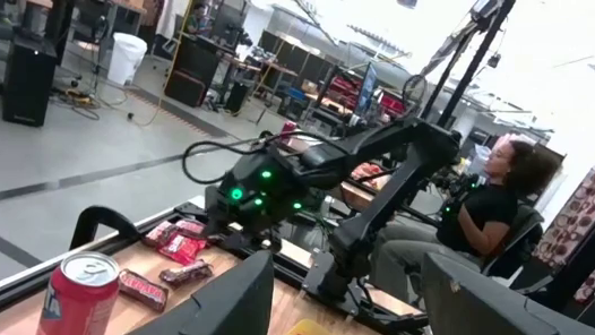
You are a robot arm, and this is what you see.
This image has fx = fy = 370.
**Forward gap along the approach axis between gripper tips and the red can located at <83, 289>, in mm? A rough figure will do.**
217

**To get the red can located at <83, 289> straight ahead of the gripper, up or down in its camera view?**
down

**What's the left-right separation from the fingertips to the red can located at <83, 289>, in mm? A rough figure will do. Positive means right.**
-246

